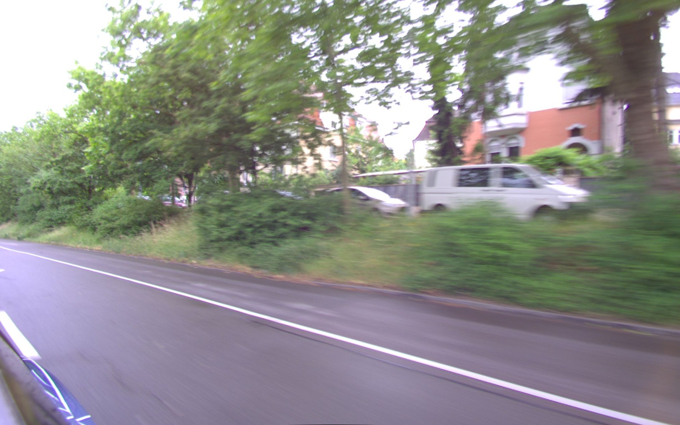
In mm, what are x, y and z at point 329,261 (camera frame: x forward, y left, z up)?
(9499, 132, -1303)

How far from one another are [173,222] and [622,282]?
21.4 m

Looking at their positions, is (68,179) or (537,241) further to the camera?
(68,179)

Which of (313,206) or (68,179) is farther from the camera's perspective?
(68,179)

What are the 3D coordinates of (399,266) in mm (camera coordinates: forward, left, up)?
(8257, -1511, -1252)

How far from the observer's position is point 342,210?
1222cm

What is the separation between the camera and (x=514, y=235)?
620 cm

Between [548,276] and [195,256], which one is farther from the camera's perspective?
[195,256]

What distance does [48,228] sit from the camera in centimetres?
3532

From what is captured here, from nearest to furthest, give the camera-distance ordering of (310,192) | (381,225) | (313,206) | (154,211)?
1. (381,225)
2. (313,206)
3. (310,192)
4. (154,211)

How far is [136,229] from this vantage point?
19608 mm

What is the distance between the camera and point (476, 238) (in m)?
6.50

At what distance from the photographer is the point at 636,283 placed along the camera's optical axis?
16.8 feet

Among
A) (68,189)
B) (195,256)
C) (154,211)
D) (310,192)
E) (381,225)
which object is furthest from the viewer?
(68,189)

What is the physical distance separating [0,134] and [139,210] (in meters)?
61.2

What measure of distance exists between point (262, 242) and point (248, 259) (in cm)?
69

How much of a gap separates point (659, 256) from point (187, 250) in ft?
47.0

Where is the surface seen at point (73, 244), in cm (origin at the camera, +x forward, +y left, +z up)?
(2506, 1852, -231)

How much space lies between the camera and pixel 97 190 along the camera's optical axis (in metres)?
32.0

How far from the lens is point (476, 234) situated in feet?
21.8

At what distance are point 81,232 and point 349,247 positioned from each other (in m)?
27.8

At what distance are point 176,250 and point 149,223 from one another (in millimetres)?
7416

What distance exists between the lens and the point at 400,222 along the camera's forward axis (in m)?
10.8
